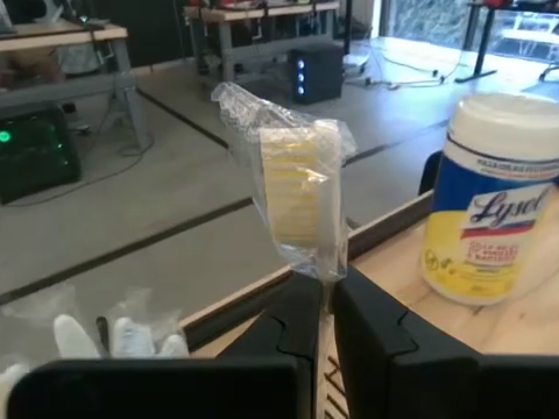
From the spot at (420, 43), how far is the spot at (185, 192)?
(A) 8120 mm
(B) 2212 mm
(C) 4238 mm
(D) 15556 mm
(C)
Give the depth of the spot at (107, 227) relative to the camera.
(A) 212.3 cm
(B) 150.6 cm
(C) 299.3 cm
(A)
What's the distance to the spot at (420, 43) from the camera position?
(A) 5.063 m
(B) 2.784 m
(A)
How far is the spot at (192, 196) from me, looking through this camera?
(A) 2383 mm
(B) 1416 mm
(A)
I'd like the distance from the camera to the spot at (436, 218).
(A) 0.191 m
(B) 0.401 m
(B)
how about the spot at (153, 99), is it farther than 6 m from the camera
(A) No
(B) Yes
(A)
